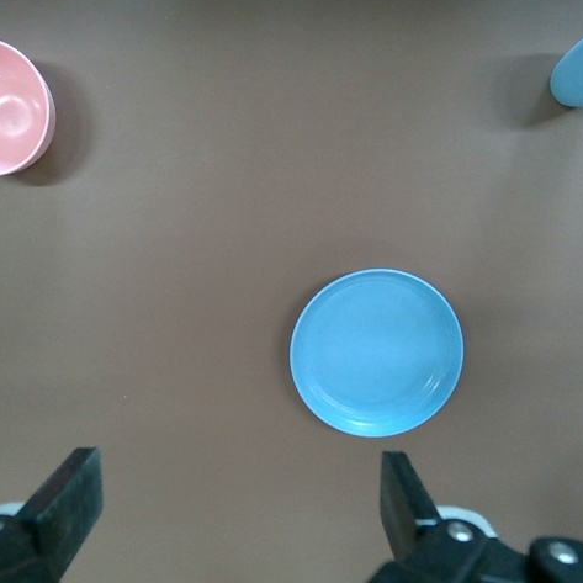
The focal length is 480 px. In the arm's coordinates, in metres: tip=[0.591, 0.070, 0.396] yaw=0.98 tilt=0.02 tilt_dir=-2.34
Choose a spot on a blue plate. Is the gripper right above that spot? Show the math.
Blue plate: pixel (376, 345)
Going straight down, the gripper lands at: (271, 301)
Error right in the image ≈ 0.124 m
Error up in the image ≈ -0.053 m
Image right, in the arm's axes = (cos(yaw), sin(yaw)) = (cos(0.98), sin(0.98)) = (0.557, 0.830)
Image up, in the arm's axes = (-sin(yaw), cos(yaw)) = (-0.830, 0.557)
Move = error right × image right + error up × image up = 0.124 × (0.557, 0.830) + (-0.053) × (-0.830, 0.557) = (0.113, 0.073) m
New position = tip + move = (0.591, 0.070) + (0.113, 0.073) = (0.704, 0.143) m
Length of the move = √(0.113² + 0.073²) = 0.135 m
Lined up (within 0.02 m)? 0.135 ≥ 0.02, so no
